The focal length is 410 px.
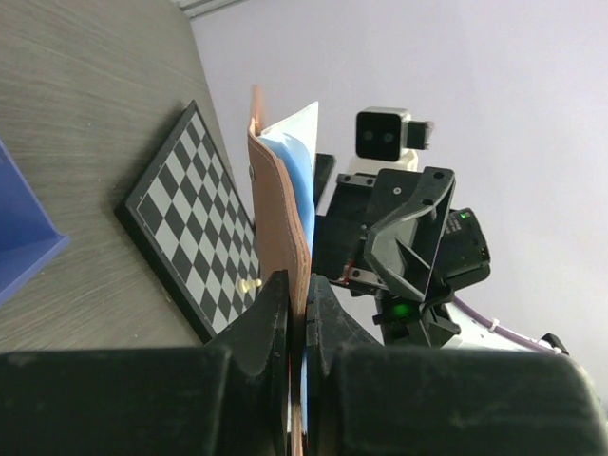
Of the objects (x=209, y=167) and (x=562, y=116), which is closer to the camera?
(x=209, y=167)

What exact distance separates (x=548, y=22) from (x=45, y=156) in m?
0.841

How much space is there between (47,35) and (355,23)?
56.9cm

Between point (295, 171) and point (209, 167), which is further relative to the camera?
point (209, 167)

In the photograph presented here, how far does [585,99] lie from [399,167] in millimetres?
630

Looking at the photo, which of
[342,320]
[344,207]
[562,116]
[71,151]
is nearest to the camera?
[342,320]

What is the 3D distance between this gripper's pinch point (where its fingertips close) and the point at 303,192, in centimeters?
3.3

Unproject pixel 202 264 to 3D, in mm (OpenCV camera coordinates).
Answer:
(-129, 47, 523)

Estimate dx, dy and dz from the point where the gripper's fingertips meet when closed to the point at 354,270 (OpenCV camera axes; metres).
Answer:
(0.042, 0.013, 0.160)

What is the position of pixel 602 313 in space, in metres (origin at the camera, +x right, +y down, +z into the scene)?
(0.590, 0.170, 0.804)

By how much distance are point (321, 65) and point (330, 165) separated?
0.528m

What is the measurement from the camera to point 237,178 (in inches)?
32.91

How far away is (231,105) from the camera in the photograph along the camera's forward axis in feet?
2.697

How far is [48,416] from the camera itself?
0.030 meters

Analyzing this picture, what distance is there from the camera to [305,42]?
79.3cm

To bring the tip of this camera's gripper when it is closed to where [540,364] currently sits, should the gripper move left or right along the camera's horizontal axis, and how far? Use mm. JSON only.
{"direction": "right", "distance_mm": 23}

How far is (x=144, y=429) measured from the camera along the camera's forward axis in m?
0.030

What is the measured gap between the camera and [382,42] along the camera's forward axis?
77.9 cm

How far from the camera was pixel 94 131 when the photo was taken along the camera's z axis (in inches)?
15.90

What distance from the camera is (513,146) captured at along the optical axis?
780 millimetres

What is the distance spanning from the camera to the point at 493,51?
2.496ft

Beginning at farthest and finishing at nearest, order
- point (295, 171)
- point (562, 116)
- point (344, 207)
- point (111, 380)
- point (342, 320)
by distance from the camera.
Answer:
point (562, 116) → point (344, 207) → point (295, 171) → point (342, 320) → point (111, 380)

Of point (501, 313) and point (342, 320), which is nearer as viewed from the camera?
point (342, 320)

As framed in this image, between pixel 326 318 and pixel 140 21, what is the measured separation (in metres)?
0.617

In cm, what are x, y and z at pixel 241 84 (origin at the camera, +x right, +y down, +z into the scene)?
(-12.4, -28.7, 81.5)

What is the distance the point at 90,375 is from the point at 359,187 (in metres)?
0.320

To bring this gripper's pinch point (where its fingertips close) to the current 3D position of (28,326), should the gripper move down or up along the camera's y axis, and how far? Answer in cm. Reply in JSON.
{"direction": "down", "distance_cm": 4.8}
